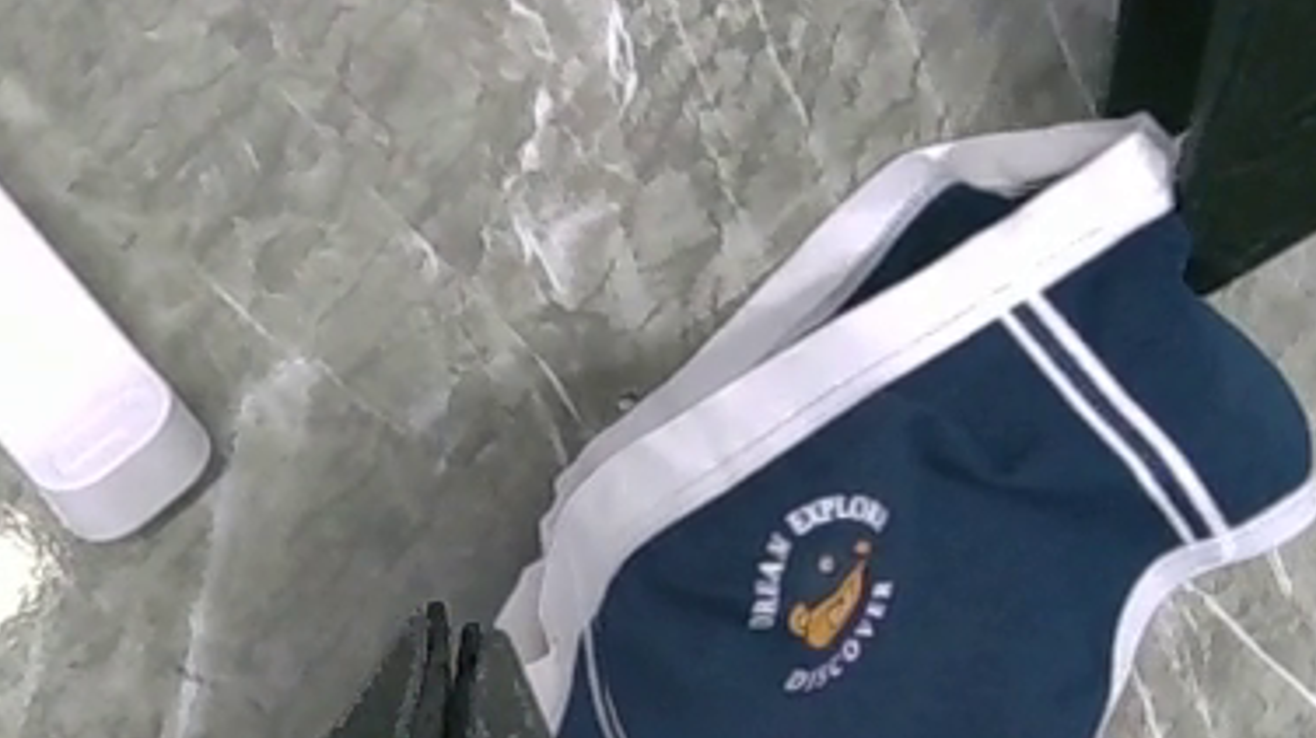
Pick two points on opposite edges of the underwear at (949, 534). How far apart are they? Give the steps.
Physical size ~ 11.4 cm
Edges: (740, 313), (1112, 707)
Size in pixels = sqrt((1112 - 740)**2 + (707 - 313)**2) = 542 px
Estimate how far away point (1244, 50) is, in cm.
24.1
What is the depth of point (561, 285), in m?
0.289
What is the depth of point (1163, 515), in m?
0.274
